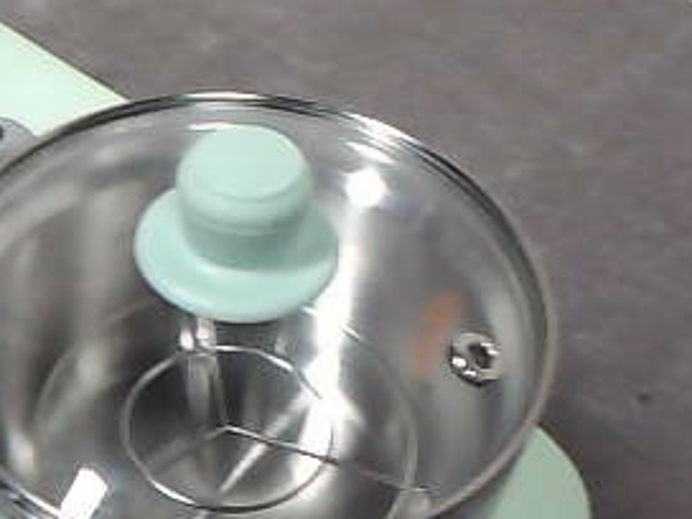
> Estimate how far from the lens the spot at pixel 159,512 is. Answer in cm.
29.5 centimeters.
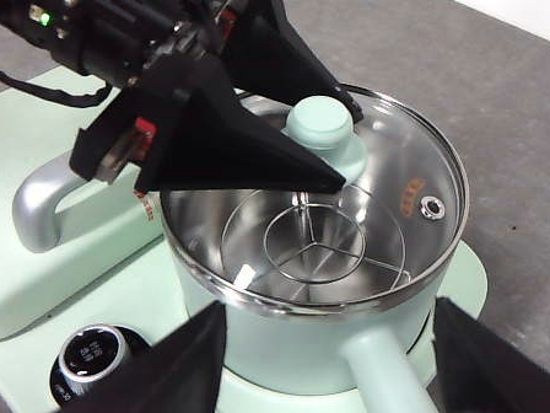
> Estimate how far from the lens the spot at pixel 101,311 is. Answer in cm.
33.8 centimeters.
